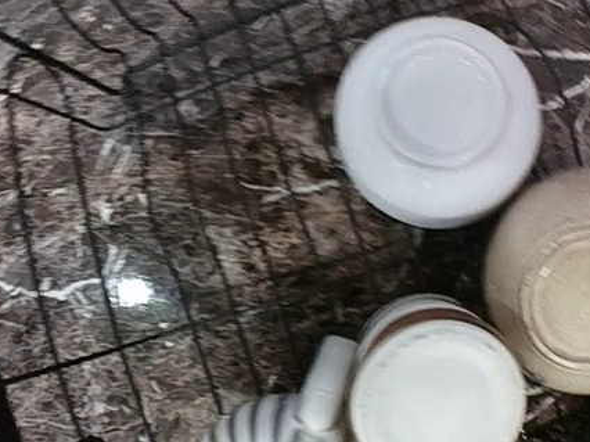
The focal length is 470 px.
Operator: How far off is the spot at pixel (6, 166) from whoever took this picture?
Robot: about 33.0 cm
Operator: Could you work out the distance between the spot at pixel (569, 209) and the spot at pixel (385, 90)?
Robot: about 9.5 cm
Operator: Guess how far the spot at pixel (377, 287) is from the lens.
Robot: about 26.9 cm
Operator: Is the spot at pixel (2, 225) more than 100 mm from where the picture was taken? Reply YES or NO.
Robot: YES
